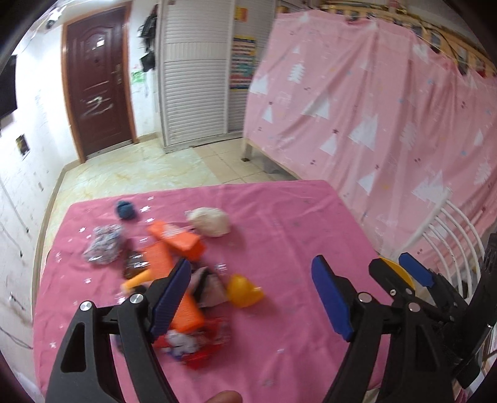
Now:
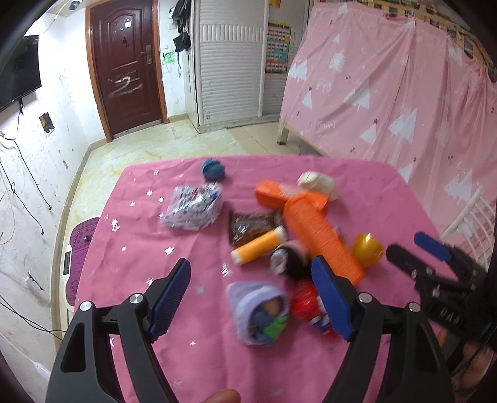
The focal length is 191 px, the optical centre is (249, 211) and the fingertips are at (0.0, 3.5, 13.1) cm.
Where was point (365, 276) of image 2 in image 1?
[240, 317]
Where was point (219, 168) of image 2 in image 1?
[127, 209]
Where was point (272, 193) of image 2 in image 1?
[158, 233]
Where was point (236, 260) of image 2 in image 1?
[121, 292]
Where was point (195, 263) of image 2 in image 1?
[102, 291]
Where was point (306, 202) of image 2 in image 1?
[162, 247]
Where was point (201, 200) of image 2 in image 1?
[107, 240]
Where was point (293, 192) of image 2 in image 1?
[170, 232]
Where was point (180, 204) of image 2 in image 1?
[94, 242]
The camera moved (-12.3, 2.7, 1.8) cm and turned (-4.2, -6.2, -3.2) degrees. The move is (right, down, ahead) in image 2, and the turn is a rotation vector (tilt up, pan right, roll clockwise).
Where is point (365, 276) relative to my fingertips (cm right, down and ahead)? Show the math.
In image 1: (240, 317)
Lens distortion: too large to triangulate
Depth by eye ~ 18.4 cm
Right of the camera ~ 13.7 cm
Down from the camera ~ 7.7 cm
From the fingertips = (right, down, depth) - fingertips = (13.7, 7.7, 18.4) - (0.0, 3.5, 13.1) = (13.7, 4.2, 5.3) cm
If I closed now, would that point be between the fingertips? no
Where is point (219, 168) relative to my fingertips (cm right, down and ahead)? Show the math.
In image 1: (127, 209)
Lens distortion: too large to triangulate
Depth by eye ~ 26.4 cm
Right of the camera = (x - centre x) * depth / focal length = (219 - 249) * 26.4 / 191 = -4.1 cm
Down from the camera = (y - centre y) * depth / focal length = (168 - 211) * 26.4 / 191 = -5.9 cm
From the fingertips = (right, down, depth) - fingertips = (-4.1, -5.9, 26.4) - (0.0, 3.5, 13.1) = (-4.1, -9.4, 13.3) cm
If I closed now, would that point be between the fingertips? no
